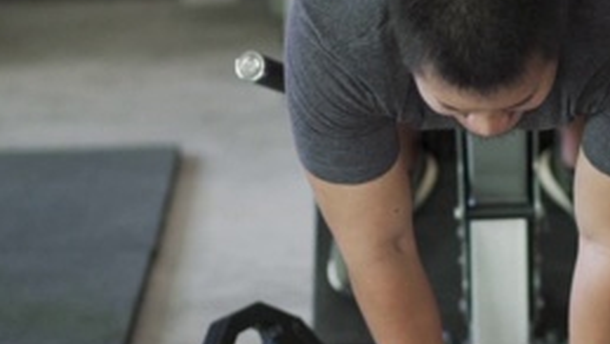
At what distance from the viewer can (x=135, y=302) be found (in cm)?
319

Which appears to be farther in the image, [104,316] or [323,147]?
[104,316]

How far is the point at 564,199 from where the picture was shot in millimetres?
2965

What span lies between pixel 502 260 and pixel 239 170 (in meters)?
1.72

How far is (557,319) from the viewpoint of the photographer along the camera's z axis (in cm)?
280

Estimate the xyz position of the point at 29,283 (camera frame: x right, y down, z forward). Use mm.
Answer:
(-473, 193, 3327)

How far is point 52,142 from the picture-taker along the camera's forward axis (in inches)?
177

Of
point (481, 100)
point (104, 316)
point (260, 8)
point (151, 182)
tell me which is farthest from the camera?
point (260, 8)

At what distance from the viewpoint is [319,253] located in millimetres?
2992

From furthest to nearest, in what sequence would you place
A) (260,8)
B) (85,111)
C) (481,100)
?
(260,8) → (85,111) → (481,100)

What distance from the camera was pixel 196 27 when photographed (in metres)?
5.96

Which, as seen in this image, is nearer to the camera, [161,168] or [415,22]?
[415,22]

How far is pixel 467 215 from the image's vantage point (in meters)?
2.46

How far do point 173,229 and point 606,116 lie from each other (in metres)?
2.03

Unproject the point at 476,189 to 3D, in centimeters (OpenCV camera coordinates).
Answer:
(22, 2, 246)

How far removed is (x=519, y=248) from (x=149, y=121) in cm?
231

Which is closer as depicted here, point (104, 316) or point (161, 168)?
point (104, 316)

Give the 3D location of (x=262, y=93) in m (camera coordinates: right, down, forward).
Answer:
(-0.11, -0.20, 4.95)

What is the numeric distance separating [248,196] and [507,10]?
250 centimetres

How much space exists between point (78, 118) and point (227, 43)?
100 centimetres

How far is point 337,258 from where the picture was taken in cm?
284

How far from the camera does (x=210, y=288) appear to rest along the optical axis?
131 inches

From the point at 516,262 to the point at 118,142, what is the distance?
6.93 feet
